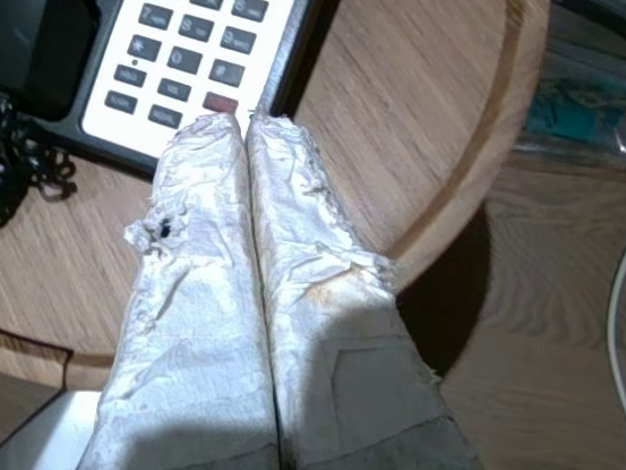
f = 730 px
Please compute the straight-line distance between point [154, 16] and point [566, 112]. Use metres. 0.590 metres
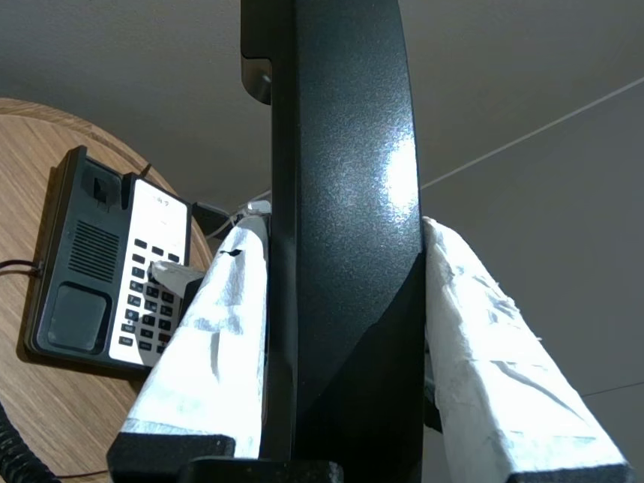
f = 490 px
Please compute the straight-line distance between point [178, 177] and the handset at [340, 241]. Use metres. 0.788 metres
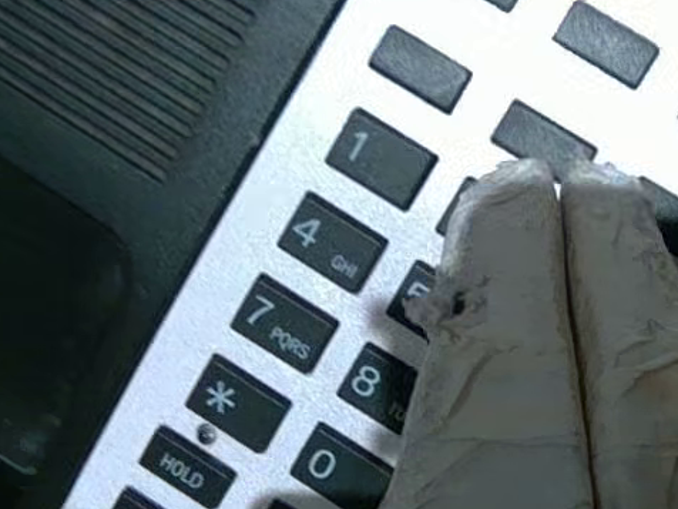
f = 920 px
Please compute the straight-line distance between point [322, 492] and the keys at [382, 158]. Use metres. 0.053 metres
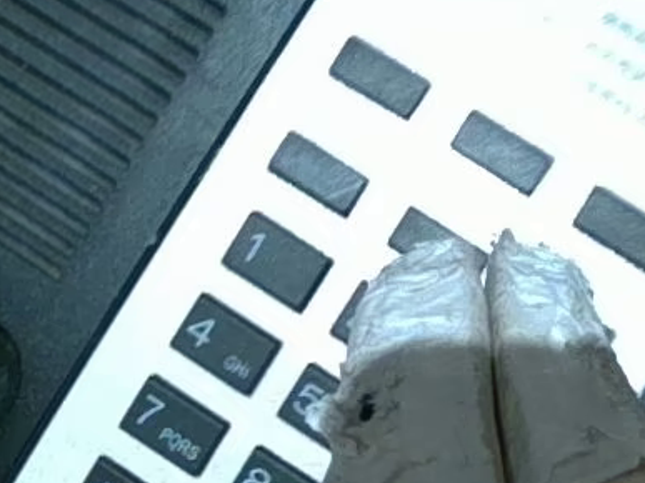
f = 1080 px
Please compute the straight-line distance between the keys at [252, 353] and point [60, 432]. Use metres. 0.033 metres
